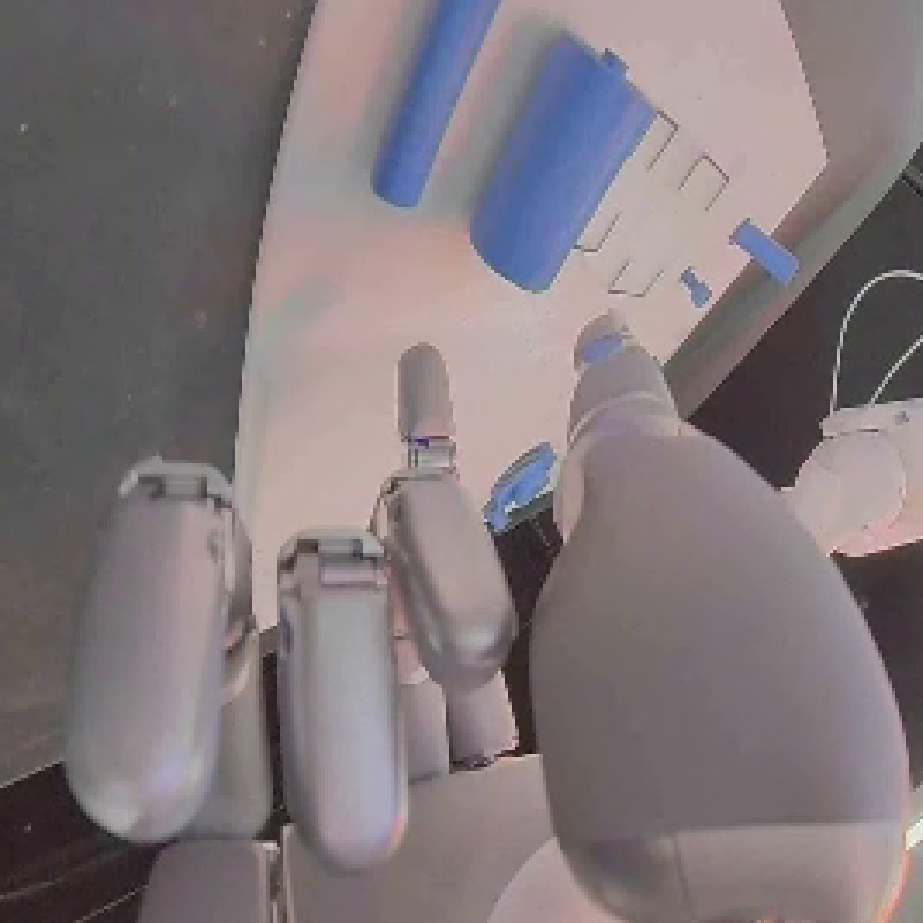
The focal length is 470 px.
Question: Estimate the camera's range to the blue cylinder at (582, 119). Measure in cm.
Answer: 10.9

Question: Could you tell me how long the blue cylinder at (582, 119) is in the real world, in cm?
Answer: 6.0

